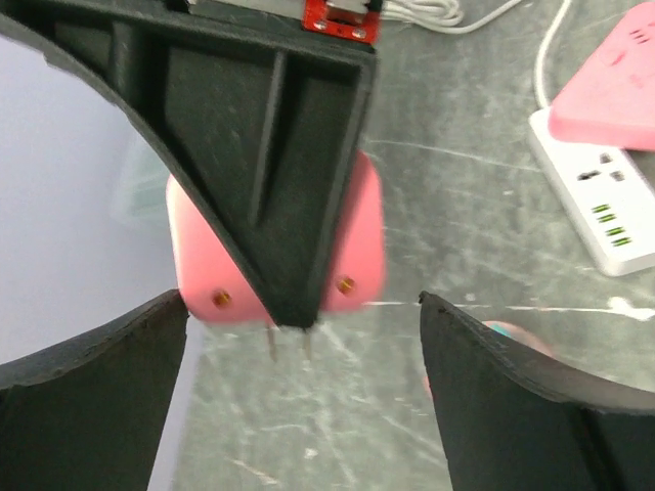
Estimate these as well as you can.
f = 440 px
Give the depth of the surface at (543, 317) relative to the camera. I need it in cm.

39

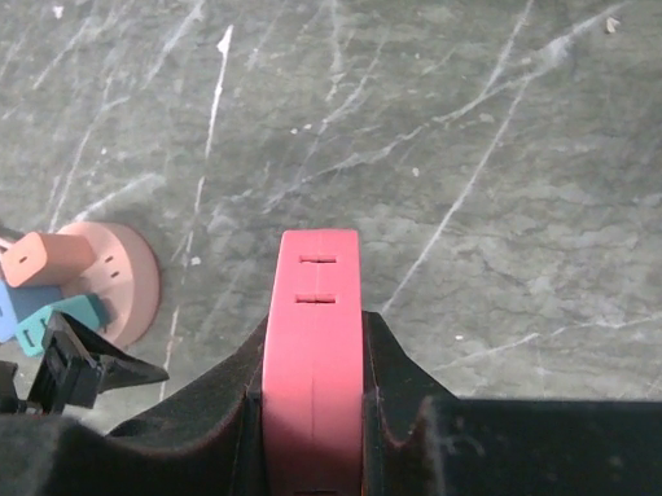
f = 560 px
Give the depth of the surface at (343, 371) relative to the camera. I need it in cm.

9

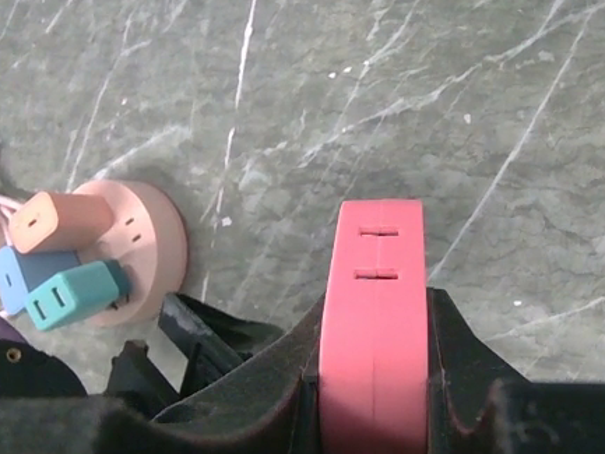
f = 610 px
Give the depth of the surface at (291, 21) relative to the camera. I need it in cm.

40

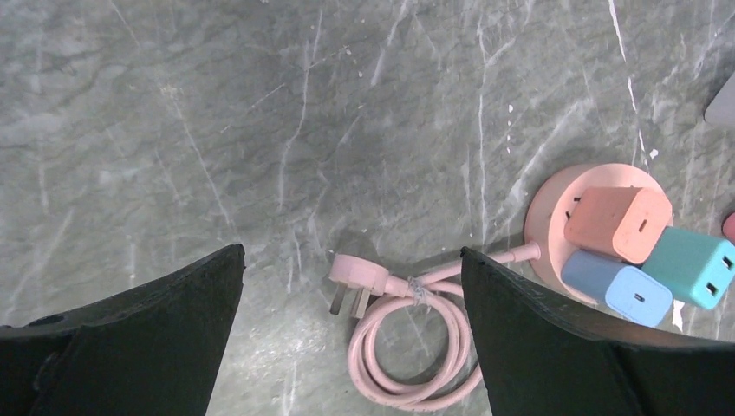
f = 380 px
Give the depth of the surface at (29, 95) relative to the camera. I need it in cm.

22

